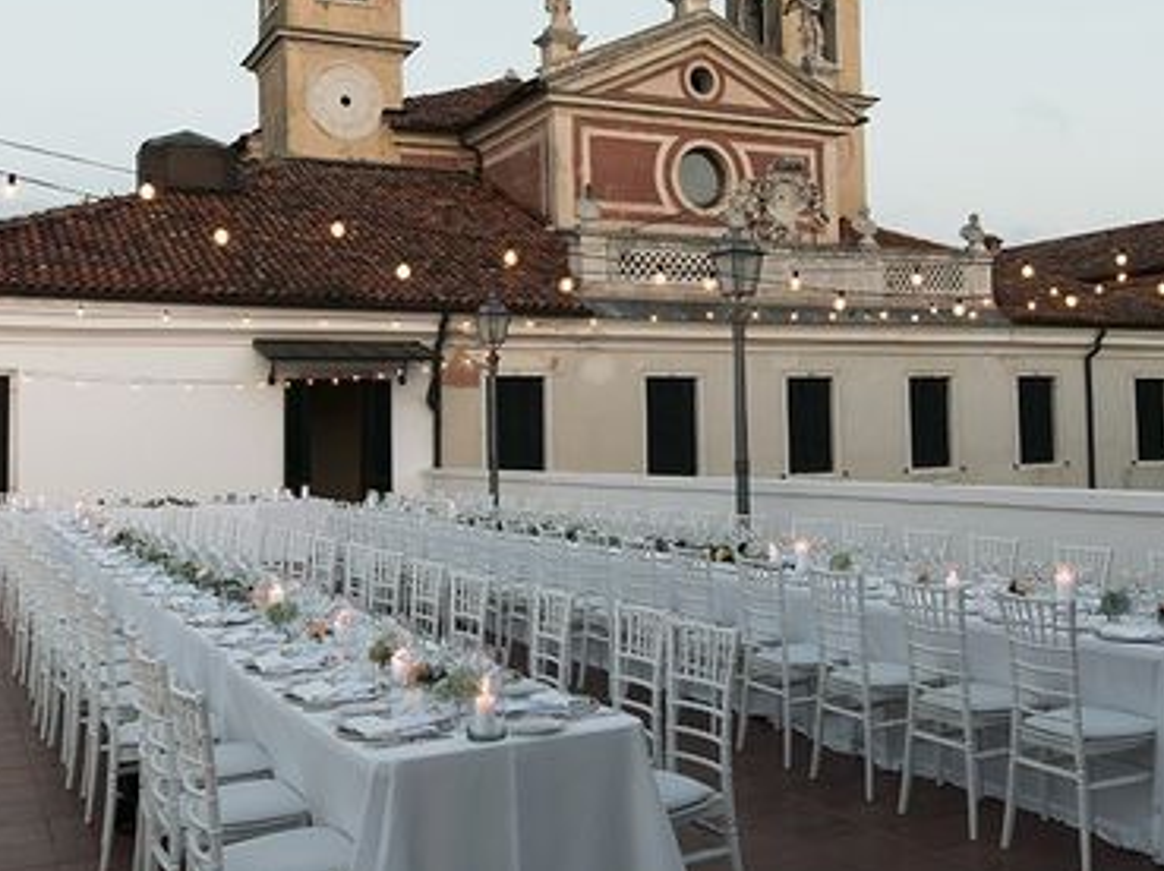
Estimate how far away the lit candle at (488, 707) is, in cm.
389.3
